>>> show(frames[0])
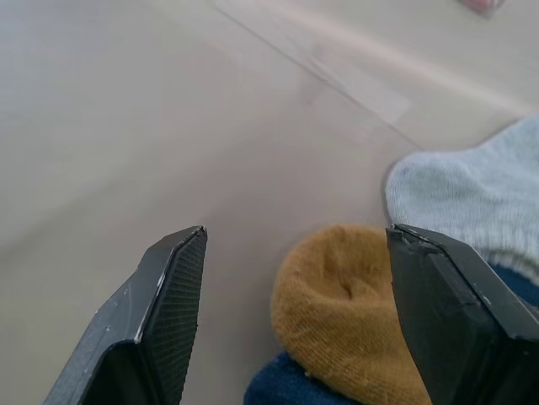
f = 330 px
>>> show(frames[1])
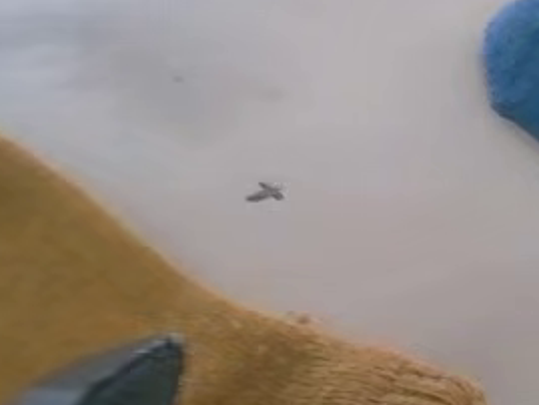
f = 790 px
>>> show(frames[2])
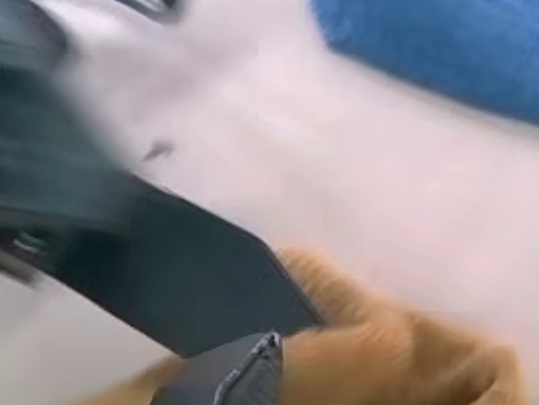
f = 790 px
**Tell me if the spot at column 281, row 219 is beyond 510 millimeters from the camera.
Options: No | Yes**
No

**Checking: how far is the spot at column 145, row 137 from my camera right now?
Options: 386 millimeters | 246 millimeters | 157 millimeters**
246 millimeters

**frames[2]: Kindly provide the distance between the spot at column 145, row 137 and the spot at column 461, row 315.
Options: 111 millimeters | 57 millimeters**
111 millimeters

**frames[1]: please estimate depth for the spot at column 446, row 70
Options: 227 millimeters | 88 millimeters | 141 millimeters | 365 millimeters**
227 millimeters

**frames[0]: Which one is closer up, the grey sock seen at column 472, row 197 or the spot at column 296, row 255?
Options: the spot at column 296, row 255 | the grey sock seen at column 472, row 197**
the spot at column 296, row 255

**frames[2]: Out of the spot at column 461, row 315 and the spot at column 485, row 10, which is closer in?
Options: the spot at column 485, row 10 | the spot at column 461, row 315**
the spot at column 461, row 315

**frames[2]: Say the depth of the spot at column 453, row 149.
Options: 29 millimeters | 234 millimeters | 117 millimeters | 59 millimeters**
234 millimeters

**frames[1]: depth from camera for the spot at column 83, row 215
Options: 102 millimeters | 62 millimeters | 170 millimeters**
170 millimeters

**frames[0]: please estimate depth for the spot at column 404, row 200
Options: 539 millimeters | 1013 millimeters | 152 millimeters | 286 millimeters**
152 millimeters

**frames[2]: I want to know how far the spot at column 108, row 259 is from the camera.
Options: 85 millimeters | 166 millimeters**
166 millimeters

